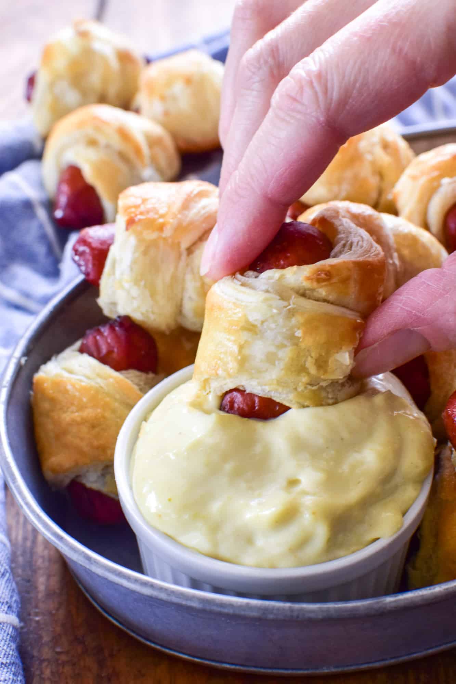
Quick check: width of the hot dog piece at pixel (278, 256) (millimetres)? Leave out the unit.

18

How wide is the baked dough wrap at pixel (293, 323) from the gripper's point of view (millimetres)? Leave out the unit.

35

Let me know the length of the baked dough wrap at pixel (293, 323). [millimetres] Leave out the unit.

49

Can I get the width of the white ceramic ramekin at pixel (248, 579) (millimetres)? Leave out the unit.

63

